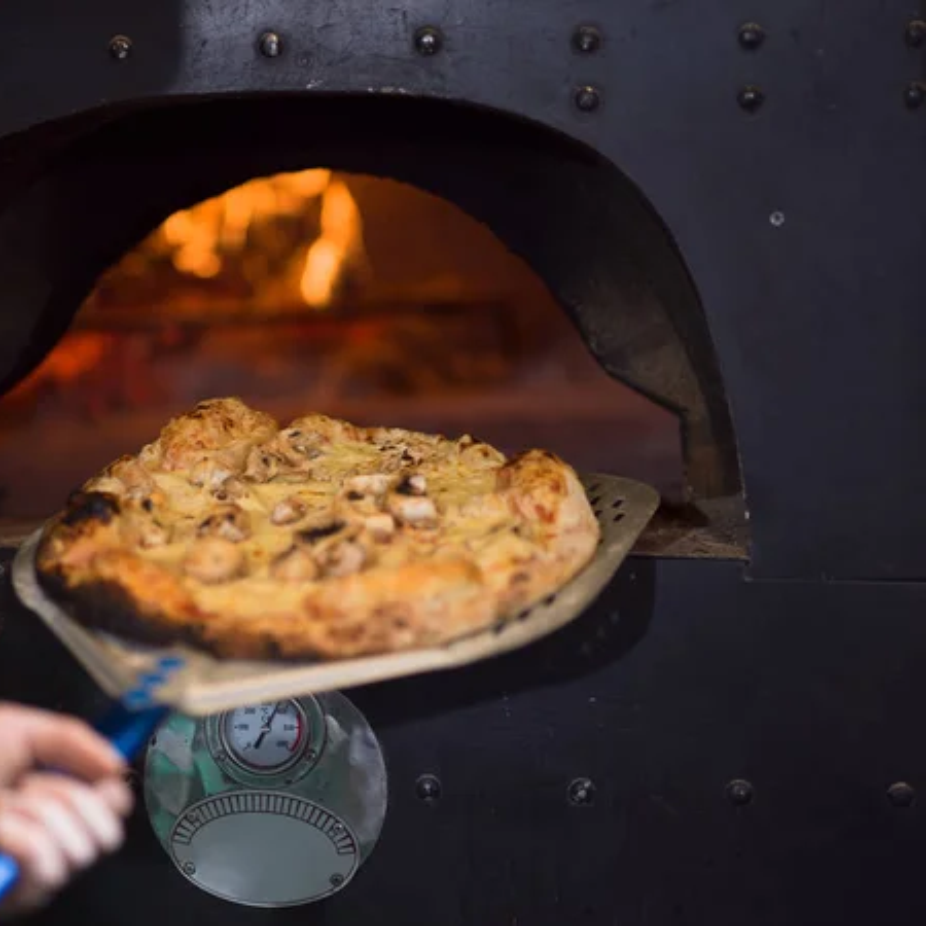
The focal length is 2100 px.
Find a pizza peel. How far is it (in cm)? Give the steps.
Location: (303, 680)
Edges: (93, 673), (612, 575)
Size in the image = √((612 - 93)² + (673 - 575)²) = 528 px
Actual size ≈ 26.8 cm
Distance from the camera = focal length × actual size / size in the image = 2100 × 26.8 / 528 = 106.6 cm
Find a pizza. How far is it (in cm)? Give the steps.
Location: (311, 536)
Edges: (40, 544), (595, 527)
Size in the image = √((595 - 40)² + (544 - 527)²) = 555 px
Actual size ≈ 30.4 cm
Distance from the camera = focal length × actual size / size in the image = 2100 × 30.4 / 555 = 115.0 cm
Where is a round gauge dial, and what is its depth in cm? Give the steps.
Location: (266, 735)
Edges: (223, 741), (307, 729)
Size in the image = √((307 - 223)² + (741 - 729)²) = 85 px
Actual size ≈ 5.2 cm
Distance from the camera = focal length × actual size / size in the image = 2100 × 5.2 / 85 = 128.5 cm
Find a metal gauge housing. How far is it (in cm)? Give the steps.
Location: (268, 741)
Edges: (212, 752), (324, 729)
Size in the image = √((324 - 212)² + (752 - 729)²) = 114 px
Actual size ≈ 6.9 cm
Distance from the camera = focal length × actual size / size in the image = 2100 × 6.9 / 114 = 127.1 cm
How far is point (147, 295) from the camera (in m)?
1.915
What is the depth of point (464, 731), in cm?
129.2
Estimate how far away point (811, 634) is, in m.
1.258
